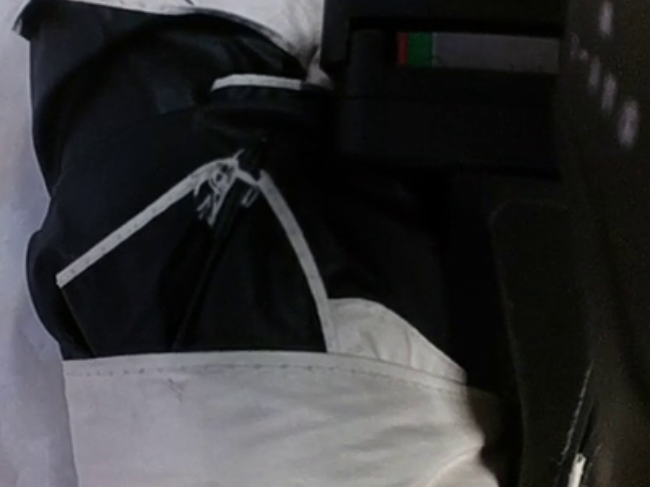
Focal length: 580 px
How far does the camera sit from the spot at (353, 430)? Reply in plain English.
The distance from the camera to the spot at (353, 430) is 79 millimetres.
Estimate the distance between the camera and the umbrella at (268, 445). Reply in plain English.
Looking through the camera, the umbrella at (268, 445) is about 78 millimetres away.
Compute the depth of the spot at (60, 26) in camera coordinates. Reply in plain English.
In this image, the depth of the spot at (60, 26) is roughly 94 millimetres.
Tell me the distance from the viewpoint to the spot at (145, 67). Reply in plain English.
The z-distance from the camera to the spot at (145, 67) is 93 millimetres.
